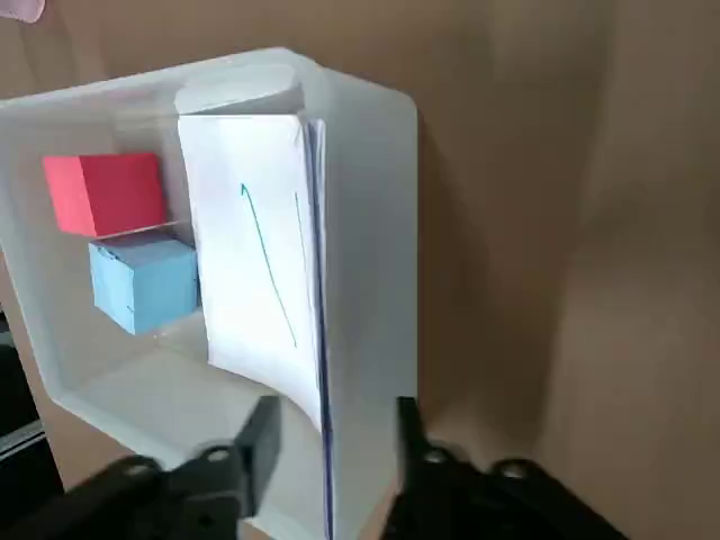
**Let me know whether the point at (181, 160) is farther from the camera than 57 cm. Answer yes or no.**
no

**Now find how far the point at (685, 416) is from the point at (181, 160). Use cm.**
approx. 36.6 cm

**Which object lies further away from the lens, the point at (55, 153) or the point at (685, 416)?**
the point at (55, 153)

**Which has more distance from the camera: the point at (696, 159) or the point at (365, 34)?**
the point at (365, 34)

